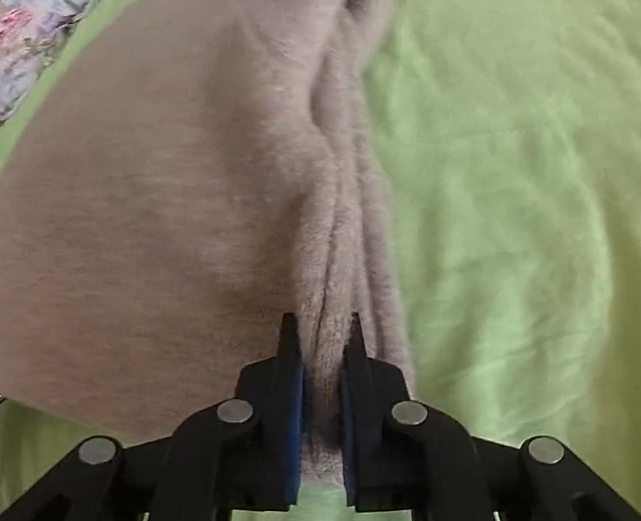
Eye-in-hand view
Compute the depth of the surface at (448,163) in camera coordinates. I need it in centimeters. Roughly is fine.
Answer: Close to 17 cm.
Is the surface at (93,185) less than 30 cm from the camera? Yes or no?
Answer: yes
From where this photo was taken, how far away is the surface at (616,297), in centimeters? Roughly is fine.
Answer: 12 cm.
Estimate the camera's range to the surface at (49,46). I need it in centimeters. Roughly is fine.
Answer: 47 cm from the camera.
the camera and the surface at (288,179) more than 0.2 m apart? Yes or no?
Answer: no
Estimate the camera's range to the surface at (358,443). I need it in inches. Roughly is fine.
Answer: About 3 in.
